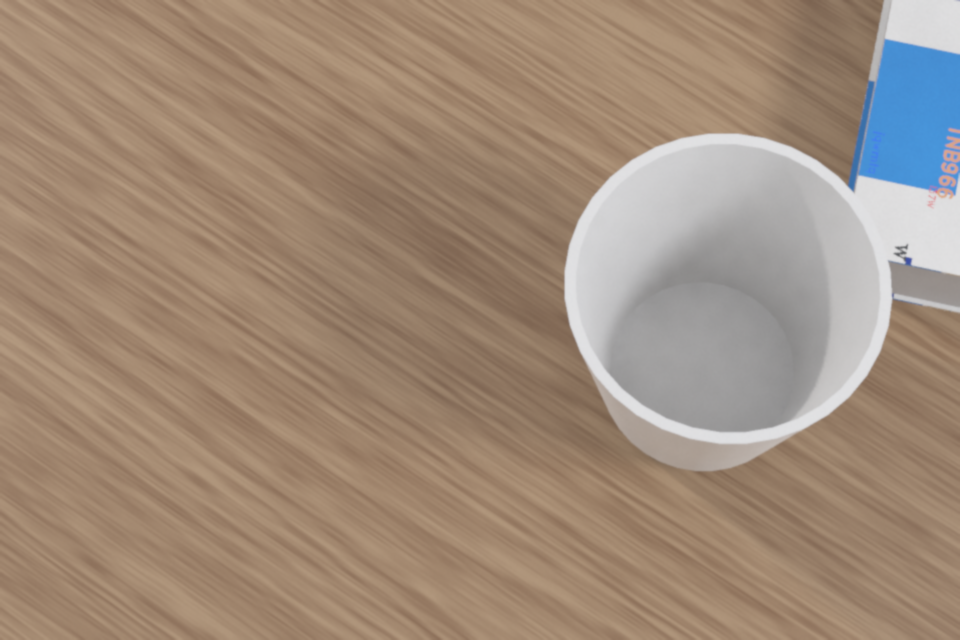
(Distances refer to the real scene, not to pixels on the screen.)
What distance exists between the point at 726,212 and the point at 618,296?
0.042 m

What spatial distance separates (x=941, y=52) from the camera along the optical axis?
0.682 metres

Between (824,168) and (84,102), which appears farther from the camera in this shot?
(84,102)

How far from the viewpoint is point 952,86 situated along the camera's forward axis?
0.679 m

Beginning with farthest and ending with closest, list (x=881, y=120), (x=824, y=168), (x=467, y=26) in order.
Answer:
(x=467, y=26), (x=881, y=120), (x=824, y=168)

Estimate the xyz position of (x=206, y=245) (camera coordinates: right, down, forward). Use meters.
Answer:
(-0.085, -0.023, 0.700)

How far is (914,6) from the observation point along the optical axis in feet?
2.253

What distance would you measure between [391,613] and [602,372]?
0.376 ft

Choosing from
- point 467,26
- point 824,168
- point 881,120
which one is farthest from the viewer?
point 467,26

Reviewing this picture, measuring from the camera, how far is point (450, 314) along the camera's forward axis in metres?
0.693

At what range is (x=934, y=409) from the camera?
2.238 feet

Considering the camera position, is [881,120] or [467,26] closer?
[881,120]

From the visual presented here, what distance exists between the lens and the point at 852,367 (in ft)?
1.991

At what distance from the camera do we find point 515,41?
0.720 m

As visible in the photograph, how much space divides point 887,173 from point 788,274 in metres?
0.043

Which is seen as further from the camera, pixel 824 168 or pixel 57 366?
pixel 57 366

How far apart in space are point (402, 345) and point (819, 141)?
14.6 cm

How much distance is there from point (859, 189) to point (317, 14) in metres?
0.183

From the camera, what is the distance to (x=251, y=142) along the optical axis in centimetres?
71.0

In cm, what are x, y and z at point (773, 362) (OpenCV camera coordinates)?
(8.9, 1.3, 68.3)

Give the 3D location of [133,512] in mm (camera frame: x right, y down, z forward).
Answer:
(-104, 58, 675)

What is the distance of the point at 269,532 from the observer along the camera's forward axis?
26.48 inches
